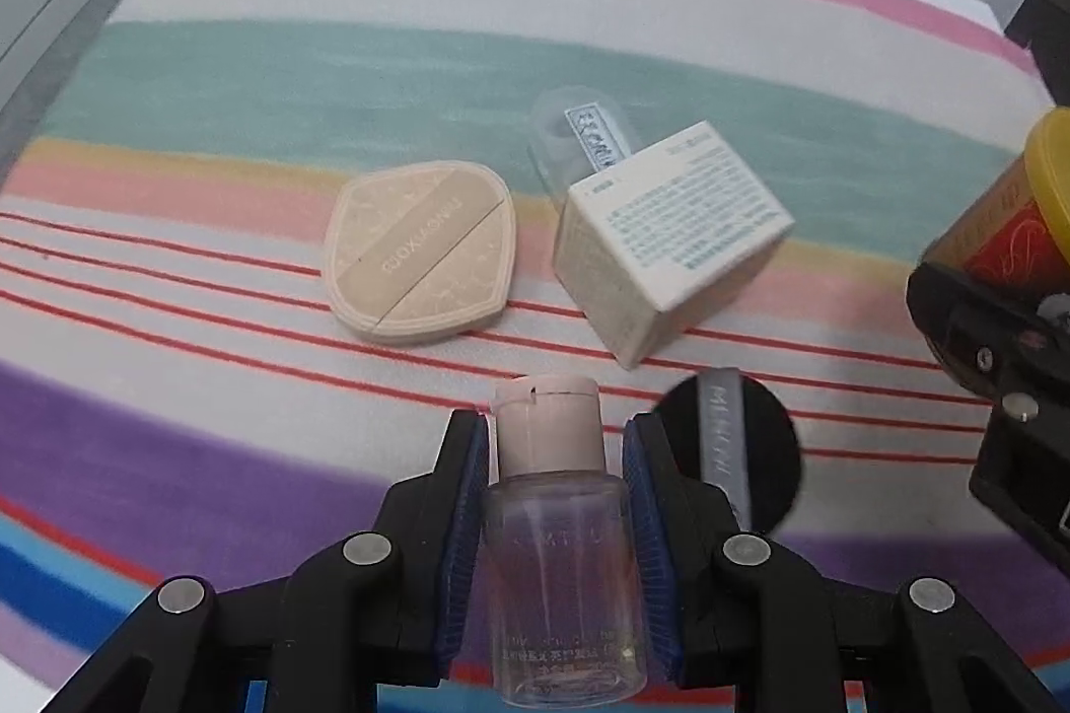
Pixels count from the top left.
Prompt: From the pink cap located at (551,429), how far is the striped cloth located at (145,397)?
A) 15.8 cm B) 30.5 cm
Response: A

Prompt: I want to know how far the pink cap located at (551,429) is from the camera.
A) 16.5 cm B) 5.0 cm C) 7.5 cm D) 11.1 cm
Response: D

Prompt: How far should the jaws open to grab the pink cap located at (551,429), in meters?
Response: 0.020 m.

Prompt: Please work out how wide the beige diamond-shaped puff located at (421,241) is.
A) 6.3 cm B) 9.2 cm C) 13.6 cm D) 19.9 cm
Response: A

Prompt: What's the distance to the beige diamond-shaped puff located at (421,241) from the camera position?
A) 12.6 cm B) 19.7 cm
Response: B

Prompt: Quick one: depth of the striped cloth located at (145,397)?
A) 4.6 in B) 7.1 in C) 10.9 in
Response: B

